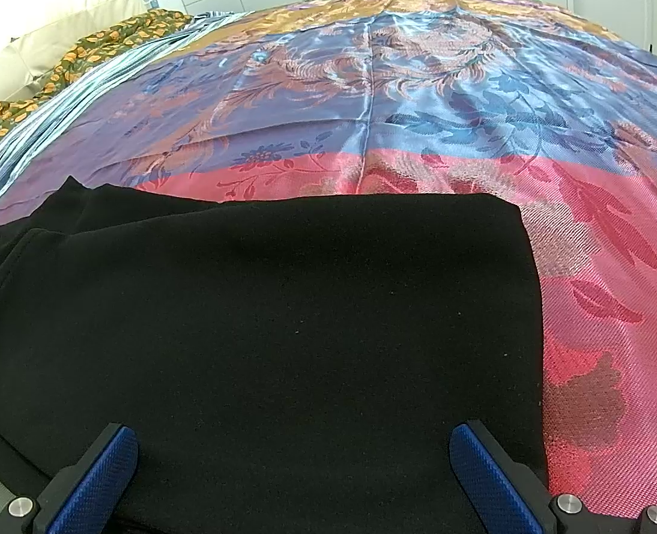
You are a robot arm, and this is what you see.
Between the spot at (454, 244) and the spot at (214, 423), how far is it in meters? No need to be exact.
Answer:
0.12
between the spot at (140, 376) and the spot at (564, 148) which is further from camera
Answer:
spot at (564, 148)
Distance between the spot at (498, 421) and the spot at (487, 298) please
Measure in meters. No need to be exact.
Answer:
0.05
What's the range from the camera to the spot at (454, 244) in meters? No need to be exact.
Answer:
0.15
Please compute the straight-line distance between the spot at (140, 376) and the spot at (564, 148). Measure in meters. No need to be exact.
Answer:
0.28
